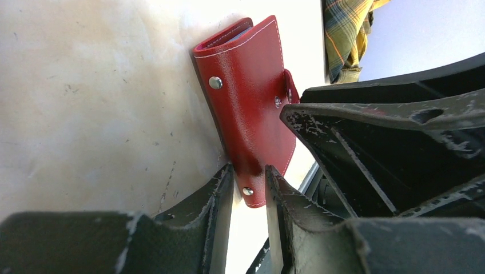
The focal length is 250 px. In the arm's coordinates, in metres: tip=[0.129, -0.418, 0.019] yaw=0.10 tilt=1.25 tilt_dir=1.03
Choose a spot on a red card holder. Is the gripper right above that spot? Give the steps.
Red card holder: at (245, 76)
Where the gripper would land: (246, 169)
Error right in the image: about -0.019 m
Error up in the image: about 0.050 m
Image right, in the arm's axes = (cos(yaw), sin(yaw)) = (cos(0.10), sin(0.10)) = (0.995, 0.100)
Image up, in the arm's axes = (-sin(yaw), cos(yaw)) = (-0.100, 0.995)
Move = error right * image right + error up * image up = -0.019 * (0.995, 0.100) + 0.050 * (-0.100, 0.995) = (-0.024, 0.048) m
Target = tip + move = (0.129, -0.418) + (-0.024, 0.048) = (0.105, -0.370) m
Distance to move = sqrt((-0.024)^2 + 0.048^2) = 0.054 m
Lined up (within 0.02 m)? 0.054 >= 0.02, so no
